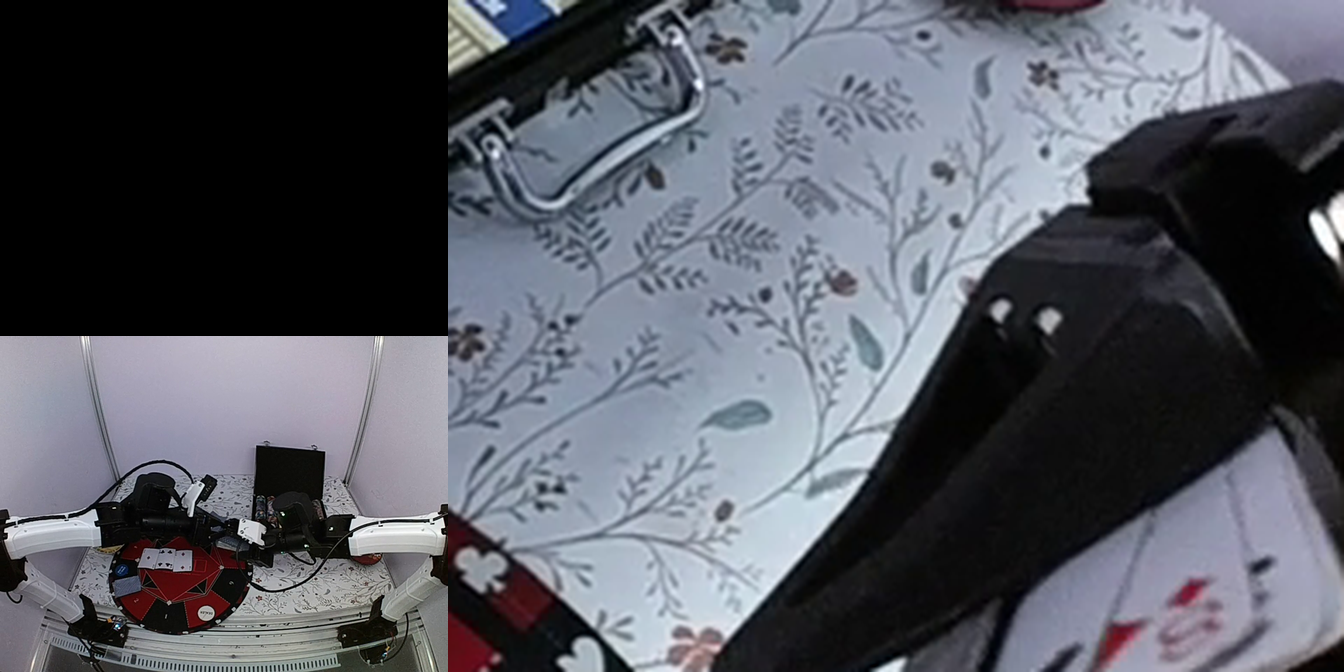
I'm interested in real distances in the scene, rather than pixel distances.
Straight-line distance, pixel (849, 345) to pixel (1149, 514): 11.9 in.
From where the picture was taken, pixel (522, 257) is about 15.2 in away.
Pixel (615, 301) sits 15.5 in from the camera.
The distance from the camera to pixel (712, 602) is 14.0 in.
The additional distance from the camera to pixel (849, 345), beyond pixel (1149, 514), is 11.8 in.
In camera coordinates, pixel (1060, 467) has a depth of 5.1 in.
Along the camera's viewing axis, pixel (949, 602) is 5.3 in out.
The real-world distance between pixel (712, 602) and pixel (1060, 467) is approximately 9.8 in.
